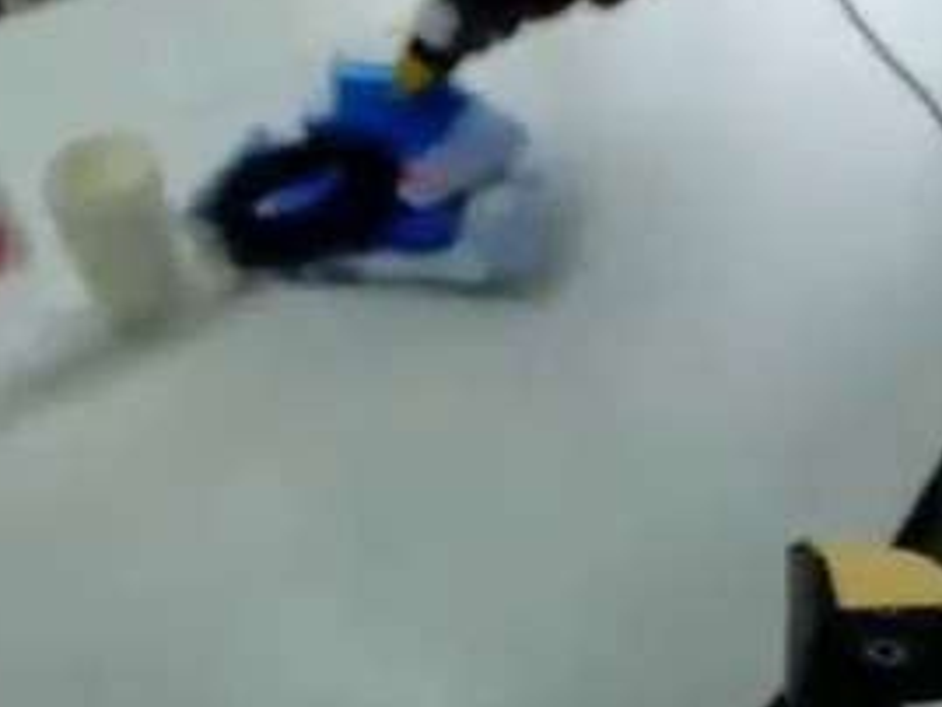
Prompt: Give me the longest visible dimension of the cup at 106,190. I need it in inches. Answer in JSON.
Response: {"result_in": 4.2}

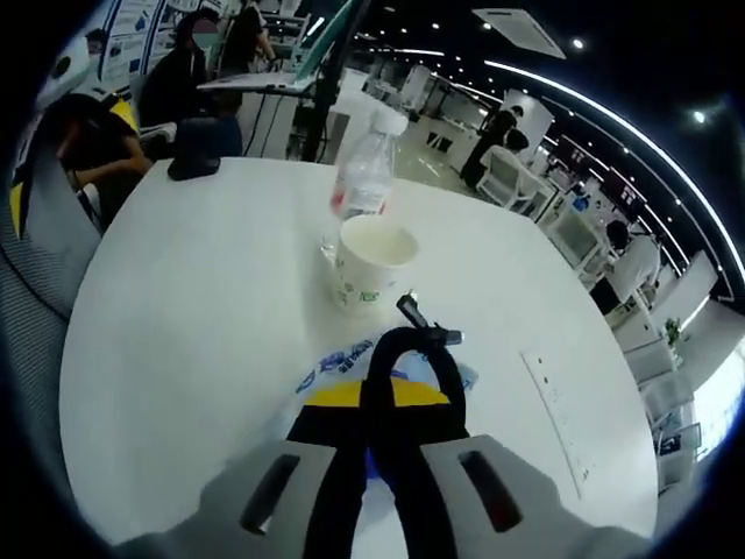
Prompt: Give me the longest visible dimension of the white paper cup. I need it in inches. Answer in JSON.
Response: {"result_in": 3.8}

